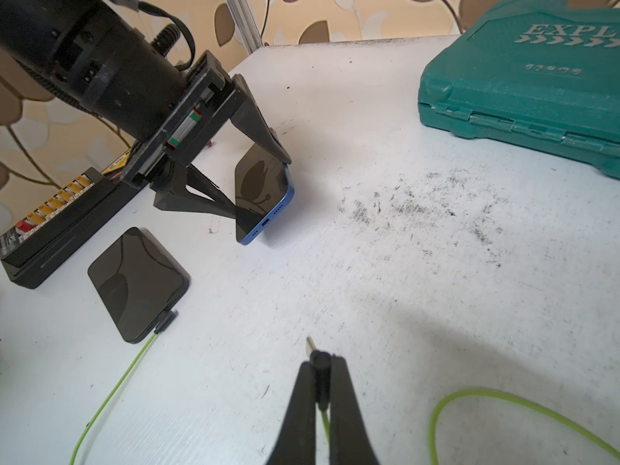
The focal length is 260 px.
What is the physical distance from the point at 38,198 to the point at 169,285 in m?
0.427

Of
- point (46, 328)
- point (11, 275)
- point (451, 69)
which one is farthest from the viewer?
point (11, 275)

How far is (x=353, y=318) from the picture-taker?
200 millimetres

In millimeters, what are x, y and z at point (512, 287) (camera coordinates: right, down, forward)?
(142, 36, 179)

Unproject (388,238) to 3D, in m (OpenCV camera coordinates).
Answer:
(0.070, 0.005, 0.232)

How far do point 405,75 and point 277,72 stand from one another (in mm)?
274

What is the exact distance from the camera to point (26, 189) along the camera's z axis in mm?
472

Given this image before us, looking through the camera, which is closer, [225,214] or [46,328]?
[225,214]

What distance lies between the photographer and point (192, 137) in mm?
191

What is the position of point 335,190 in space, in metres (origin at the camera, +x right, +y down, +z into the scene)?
(0.029, -0.044, 0.285)

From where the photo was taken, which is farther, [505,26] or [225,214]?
[505,26]

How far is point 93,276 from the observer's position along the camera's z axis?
1.016ft

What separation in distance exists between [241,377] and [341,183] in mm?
198

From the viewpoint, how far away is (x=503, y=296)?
0.583 ft

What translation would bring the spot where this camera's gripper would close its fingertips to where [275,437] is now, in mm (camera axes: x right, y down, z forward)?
(-26, 75, 76)

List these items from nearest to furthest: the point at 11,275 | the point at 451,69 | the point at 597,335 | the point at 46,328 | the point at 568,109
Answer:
the point at 597,335 < the point at 568,109 < the point at 451,69 < the point at 46,328 < the point at 11,275

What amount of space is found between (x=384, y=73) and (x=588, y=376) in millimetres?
407

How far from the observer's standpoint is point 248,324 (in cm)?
22.4

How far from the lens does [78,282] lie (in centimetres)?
32.8

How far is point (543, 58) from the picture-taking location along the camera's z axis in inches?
8.79

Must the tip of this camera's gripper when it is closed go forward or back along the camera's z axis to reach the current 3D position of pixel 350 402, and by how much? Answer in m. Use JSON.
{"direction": "back", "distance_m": 0.021}

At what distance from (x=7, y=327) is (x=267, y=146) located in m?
0.378

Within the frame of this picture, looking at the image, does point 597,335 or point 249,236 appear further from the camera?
point 249,236

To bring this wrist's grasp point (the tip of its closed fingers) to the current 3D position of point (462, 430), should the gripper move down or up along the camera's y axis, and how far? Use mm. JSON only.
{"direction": "down", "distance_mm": 55}

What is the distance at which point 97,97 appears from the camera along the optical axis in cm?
16.6

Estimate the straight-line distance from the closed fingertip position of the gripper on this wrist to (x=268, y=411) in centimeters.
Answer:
11.2

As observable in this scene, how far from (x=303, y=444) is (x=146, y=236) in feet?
1.145
